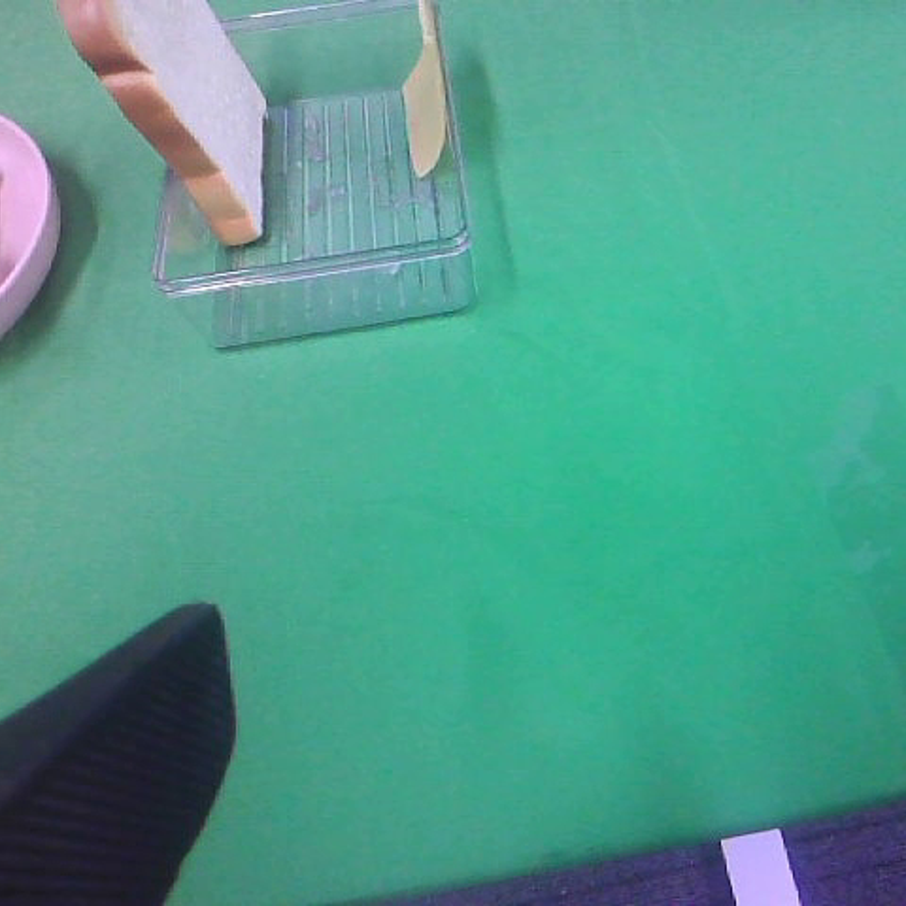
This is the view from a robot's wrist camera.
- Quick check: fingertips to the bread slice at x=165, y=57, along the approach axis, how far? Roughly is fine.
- about 33 centimeters
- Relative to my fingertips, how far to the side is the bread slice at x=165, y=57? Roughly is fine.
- 16 centimeters to the left
